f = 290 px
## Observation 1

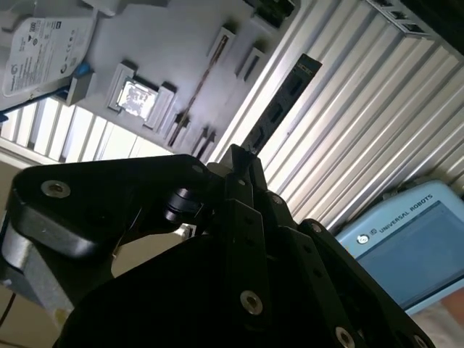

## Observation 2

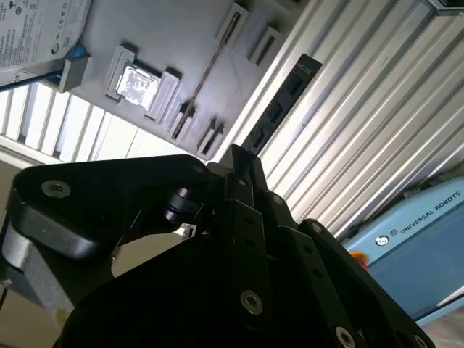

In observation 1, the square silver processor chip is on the left.
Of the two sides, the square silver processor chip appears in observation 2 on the left.
